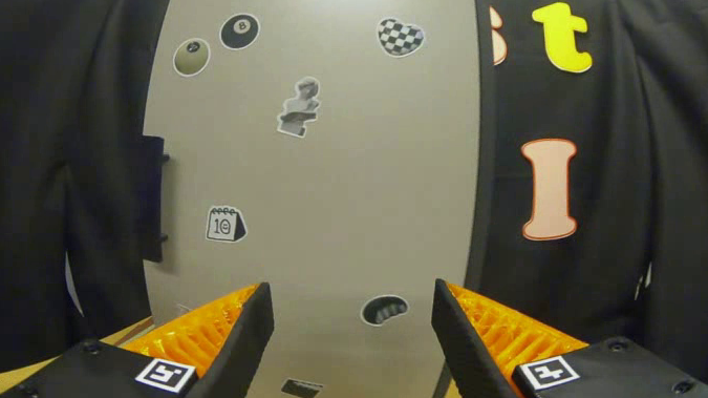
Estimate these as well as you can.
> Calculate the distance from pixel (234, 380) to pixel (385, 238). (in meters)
0.233m
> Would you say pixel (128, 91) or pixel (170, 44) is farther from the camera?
That's pixel (128, 91).
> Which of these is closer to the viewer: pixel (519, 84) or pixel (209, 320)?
Pixel (209, 320).
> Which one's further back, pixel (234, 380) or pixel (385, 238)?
The more distant is pixel (385, 238).
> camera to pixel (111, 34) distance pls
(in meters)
Estimated at 0.652m.
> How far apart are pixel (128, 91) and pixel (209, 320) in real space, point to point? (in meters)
0.873m
